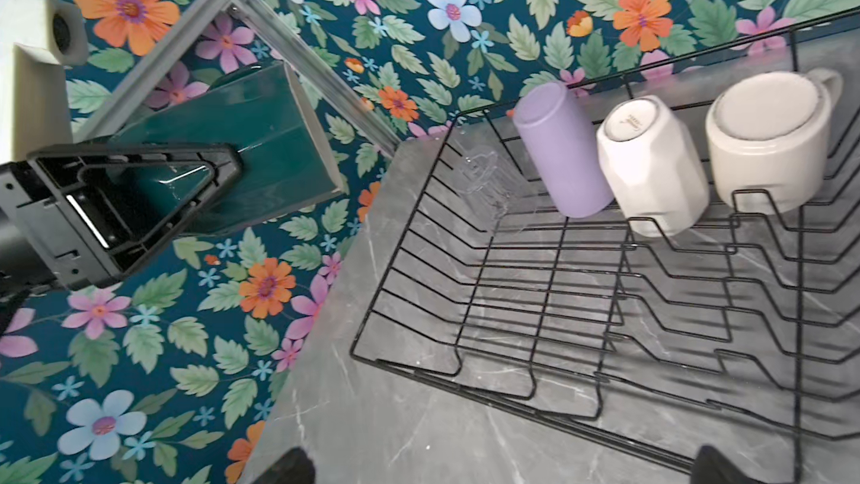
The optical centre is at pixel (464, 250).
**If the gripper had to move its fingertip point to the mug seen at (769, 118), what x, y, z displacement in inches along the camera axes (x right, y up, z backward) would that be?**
(8.3, 5.4, -8.1)

